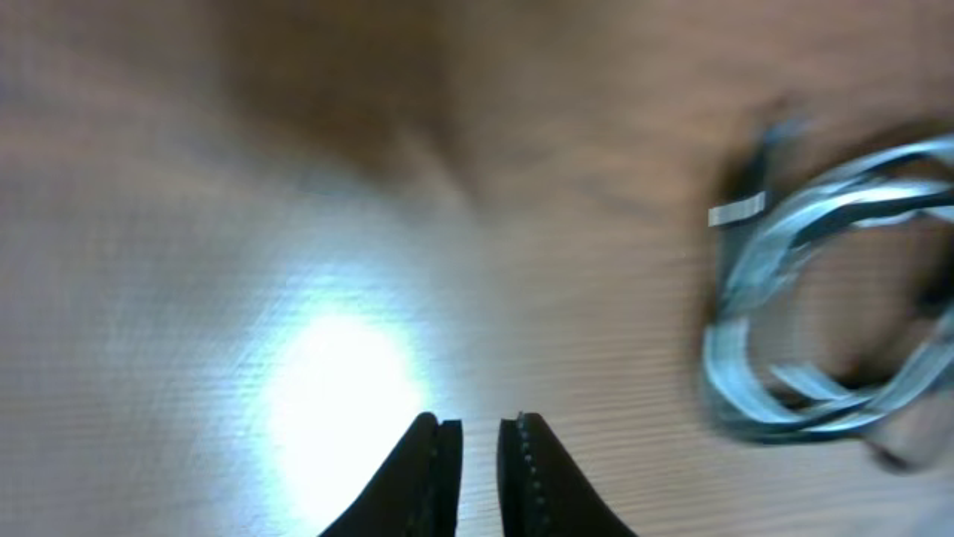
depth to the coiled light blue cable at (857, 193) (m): 0.19
